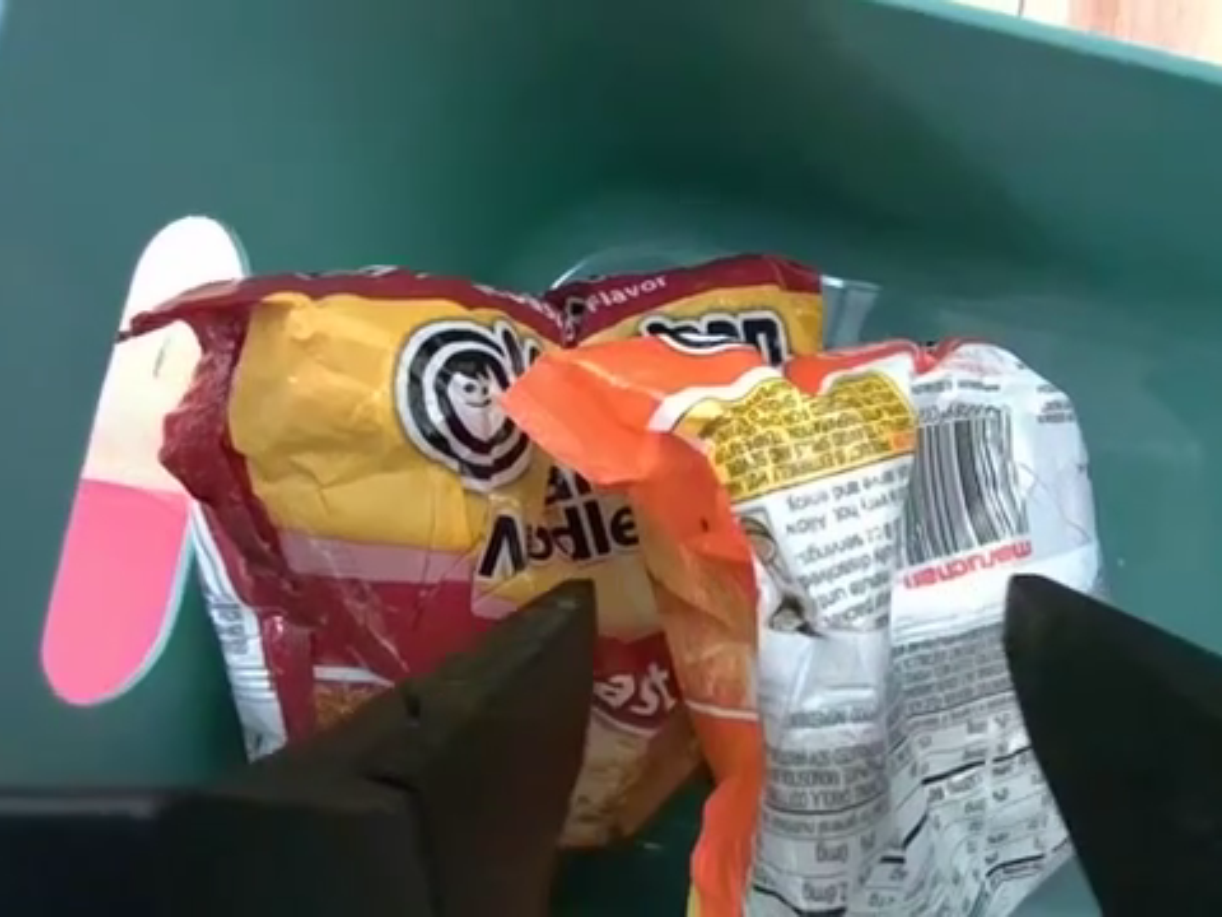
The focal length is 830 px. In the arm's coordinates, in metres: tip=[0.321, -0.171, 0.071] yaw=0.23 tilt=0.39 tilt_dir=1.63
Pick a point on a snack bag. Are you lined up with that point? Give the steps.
Snack bag: pixel (854, 482)
Where the gripper would land: (804, 611)
Gap right in the picture: about 0.004 m
Gap up in the picture: about 0.017 m
Picture right, in the arm's axes = (cos(yaw), sin(yaw)) = (cos(0.23), sin(0.23)) = (0.974, 0.228)
Picture up, in the arm's axes = (-sin(yaw), cos(yaw)) = (-0.228, 0.974)
Move = gap right * picture right + gap up * picture up = 0.004 * (0.974, 0.228) + 0.017 * (-0.228, 0.974) = (0.000, 0.017) m
Target = tip + move = (0.321, -0.171) + (0.000, 0.017) = (0.321, -0.154) m
Length of the move = sqrt(0.000^2 + 0.017^2) = 0.017 m
Lined up (within 0.02 m)? 0.017 < 0.02, so yes
